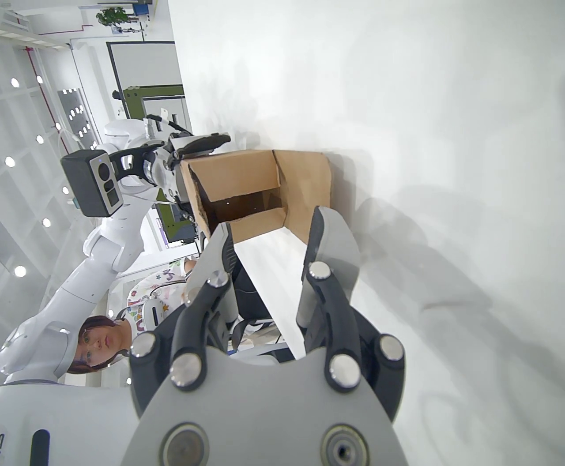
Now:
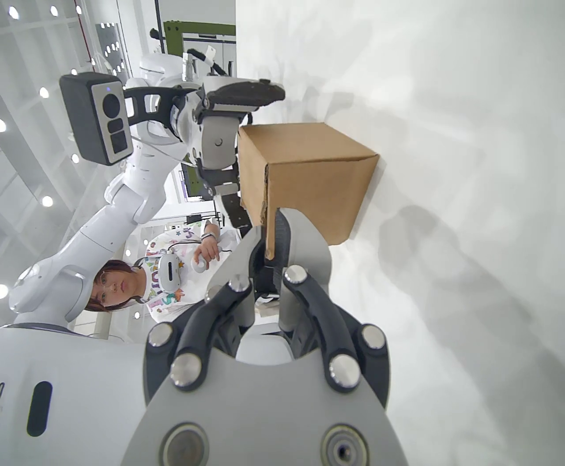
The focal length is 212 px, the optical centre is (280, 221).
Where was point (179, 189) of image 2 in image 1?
[158, 236]
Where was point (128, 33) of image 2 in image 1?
[91, 96]
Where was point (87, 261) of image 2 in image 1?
[70, 316]
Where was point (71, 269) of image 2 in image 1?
[55, 326]
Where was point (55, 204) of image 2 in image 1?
[29, 272]
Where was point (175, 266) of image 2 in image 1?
[160, 310]
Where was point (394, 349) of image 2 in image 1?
hidden
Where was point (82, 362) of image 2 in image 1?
[75, 409]
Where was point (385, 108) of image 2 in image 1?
[276, 144]
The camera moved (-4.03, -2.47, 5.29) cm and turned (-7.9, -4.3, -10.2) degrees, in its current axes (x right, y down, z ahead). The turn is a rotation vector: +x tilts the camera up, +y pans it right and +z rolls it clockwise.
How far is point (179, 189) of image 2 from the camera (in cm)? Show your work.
Match in image 1: (158, 236)
Lens distortion: small
Corrected for the turn = (158, 236) rotated by (7.9, 4.3, 10.2) degrees = (179, 187)
Parallax in y = 187 - 189 = -2 px, too small to triangulate
Depth: about 501.2 cm
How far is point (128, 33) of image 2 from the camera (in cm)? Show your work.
Match in image 1: (91, 96)
Lens distortion: too large to triangulate
Depth: about 395.1 cm
